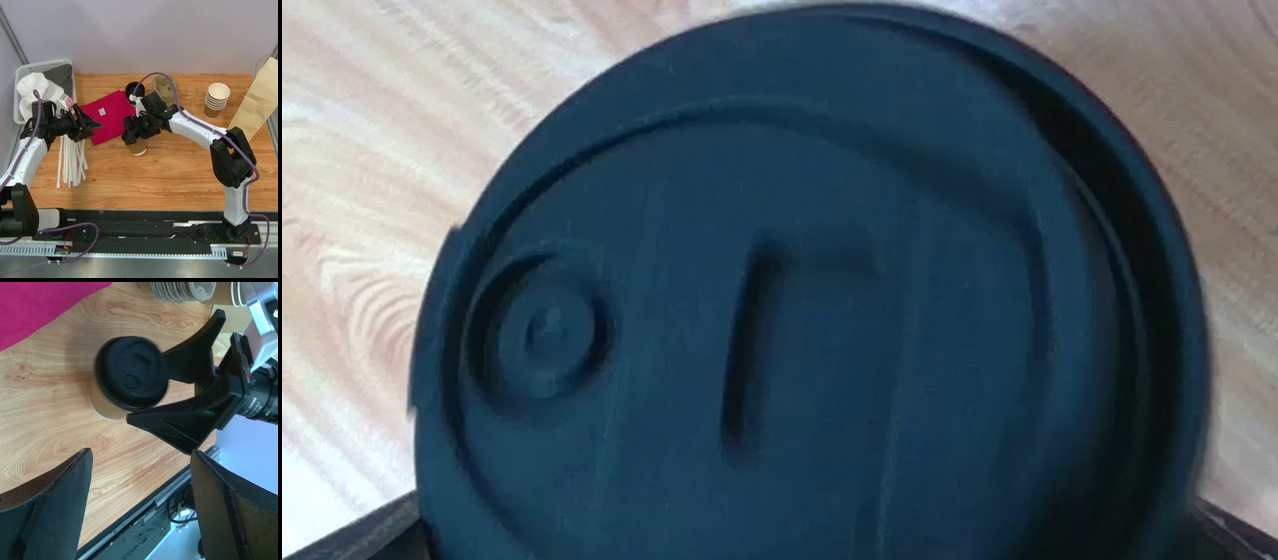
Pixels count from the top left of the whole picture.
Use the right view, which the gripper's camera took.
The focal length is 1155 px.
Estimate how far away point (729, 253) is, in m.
0.116
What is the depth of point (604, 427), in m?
0.117
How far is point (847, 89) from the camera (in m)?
0.116
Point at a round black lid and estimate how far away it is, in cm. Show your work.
Position in the image: (805, 392)
Edges: (414, 430), (1211, 372)
Apparent size = sqrt((1211 - 414)^2 + (430 - 372)^2) = 799 px
Physical size ≈ 8.3 cm
Distance from the camera = focal length * physical size / apparent size = 1155 * 8.3 / 799 = 12.0 cm
